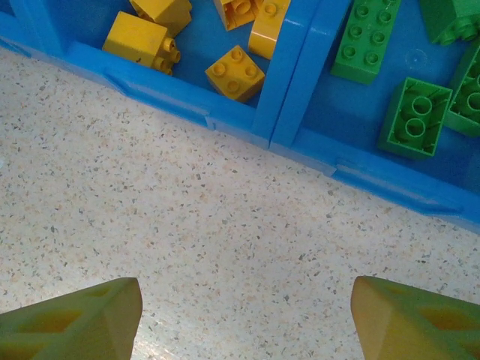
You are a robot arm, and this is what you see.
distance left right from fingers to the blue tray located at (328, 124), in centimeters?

6.5 centimetres to the right

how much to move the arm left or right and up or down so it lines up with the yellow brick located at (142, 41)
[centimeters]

7.0 centimetres to the left, 7.1 centimetres up

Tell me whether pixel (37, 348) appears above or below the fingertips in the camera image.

below

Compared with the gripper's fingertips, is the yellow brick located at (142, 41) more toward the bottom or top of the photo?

top

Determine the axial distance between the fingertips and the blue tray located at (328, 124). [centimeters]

about 15.2 centimetres

